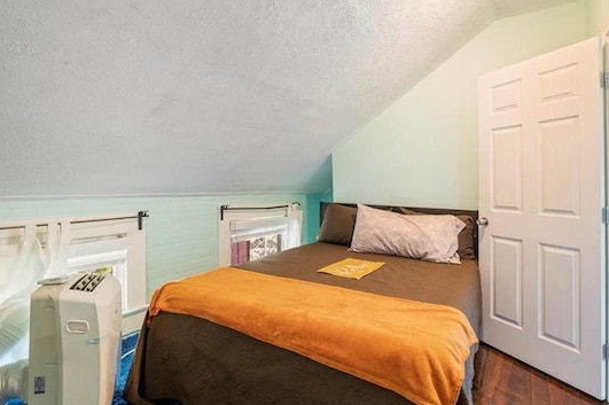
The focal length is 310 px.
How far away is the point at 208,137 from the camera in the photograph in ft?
6.71

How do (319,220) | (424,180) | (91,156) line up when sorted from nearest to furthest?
(91,156)
(424,180)
(319,220)

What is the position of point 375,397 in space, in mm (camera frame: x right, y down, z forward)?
(223, 606, 968)

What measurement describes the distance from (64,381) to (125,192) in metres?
1.19

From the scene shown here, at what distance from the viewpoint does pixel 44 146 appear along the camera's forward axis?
5.02 feet

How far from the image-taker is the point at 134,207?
88.5 inches

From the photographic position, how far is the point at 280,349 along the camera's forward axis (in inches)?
46.0

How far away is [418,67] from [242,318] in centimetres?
225

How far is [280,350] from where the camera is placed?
117cm

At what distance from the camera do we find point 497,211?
6.65 ft

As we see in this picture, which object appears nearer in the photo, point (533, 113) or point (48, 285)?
point (48, 285)

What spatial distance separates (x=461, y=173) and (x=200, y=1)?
2159 mm

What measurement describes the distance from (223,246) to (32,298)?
63.4 inches

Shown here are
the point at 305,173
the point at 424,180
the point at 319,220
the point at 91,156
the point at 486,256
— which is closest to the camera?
the point at 91,156

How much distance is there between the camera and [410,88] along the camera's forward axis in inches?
104

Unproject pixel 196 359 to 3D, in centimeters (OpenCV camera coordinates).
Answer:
(-47, 68, 135)

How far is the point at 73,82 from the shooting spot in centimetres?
132

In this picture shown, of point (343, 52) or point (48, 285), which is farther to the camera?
point (343, 52)

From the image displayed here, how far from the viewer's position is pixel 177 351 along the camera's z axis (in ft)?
4.62

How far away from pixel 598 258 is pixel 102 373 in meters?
2.40

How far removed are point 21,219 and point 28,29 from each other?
1.12m

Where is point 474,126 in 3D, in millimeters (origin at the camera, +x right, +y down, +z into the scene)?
(1339, -600, 2376)

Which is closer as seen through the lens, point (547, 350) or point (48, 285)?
point (48, 285)
